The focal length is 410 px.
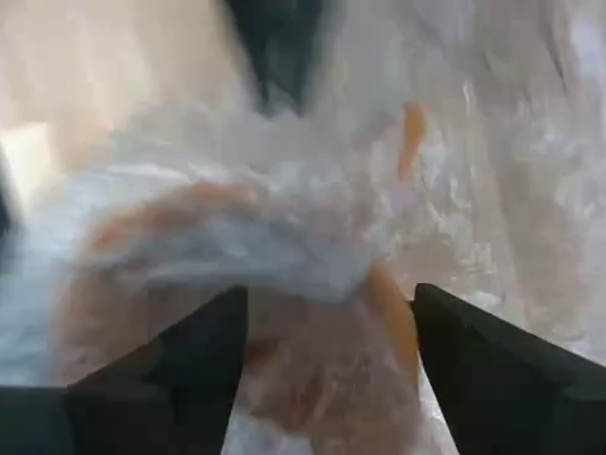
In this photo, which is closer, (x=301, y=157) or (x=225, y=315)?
(x=225, y=315)

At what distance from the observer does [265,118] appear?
0.612ft

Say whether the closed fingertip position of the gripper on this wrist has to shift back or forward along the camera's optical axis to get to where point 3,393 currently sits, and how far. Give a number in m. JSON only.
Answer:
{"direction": "back", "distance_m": 0.076}

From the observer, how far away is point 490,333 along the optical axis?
7.6 cm

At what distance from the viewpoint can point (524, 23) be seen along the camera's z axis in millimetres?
162

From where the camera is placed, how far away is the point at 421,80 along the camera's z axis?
17.2 cm

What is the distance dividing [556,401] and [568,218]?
5.33 inches

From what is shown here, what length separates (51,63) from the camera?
20.4cm

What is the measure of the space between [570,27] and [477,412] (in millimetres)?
155

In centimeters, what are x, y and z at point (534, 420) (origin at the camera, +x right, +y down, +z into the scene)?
(3.5, 2.9, 6.2)

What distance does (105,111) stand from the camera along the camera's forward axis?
20.1cm

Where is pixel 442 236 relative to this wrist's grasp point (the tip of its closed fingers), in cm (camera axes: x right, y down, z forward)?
(5.3, -1.5, 6.9)

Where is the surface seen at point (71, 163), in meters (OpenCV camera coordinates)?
(-0.121, -0.033, 0.208)

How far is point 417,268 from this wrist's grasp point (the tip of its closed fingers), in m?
0.085

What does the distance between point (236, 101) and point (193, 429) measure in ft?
0.505

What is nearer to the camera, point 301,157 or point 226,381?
point 226,381

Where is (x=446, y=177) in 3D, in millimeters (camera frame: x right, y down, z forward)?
(60, -21, 175)

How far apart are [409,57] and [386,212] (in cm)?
6.6

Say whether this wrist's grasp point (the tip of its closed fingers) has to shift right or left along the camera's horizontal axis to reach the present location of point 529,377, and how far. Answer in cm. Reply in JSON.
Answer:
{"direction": "right", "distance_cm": 2.7}

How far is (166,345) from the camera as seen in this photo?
0.225 feet

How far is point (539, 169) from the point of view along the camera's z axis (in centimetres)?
16.8

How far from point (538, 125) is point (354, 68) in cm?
7.8

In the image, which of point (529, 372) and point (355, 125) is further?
point (355, 125)

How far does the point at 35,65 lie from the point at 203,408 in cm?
21.6

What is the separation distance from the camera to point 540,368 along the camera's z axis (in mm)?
63
